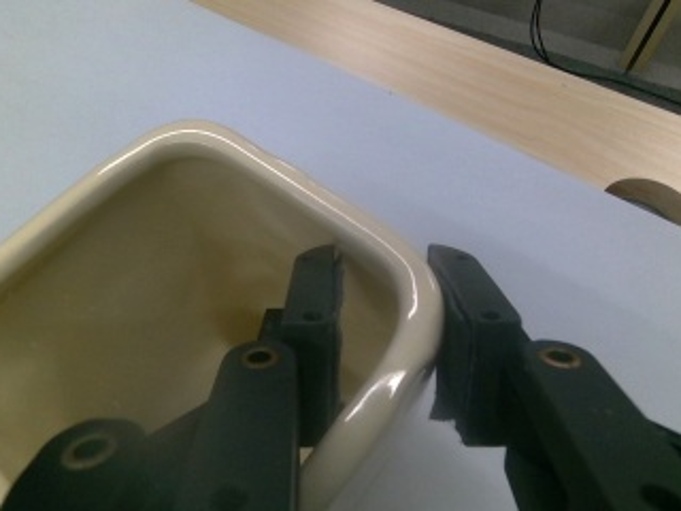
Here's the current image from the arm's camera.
How far is point (484, 373) from where the picture was taken? Use centimeters. A rough figure will do. I'd say 7 centimetres.
How far is point (558, 73) from where the picture was taken? Use centimeters. A rough figure will do. I'd say 31 centimetres.
How far is point (233, 69) from where the picture was taken? Use centimeters. A rough figure will do. I'd say 29 centimetres.
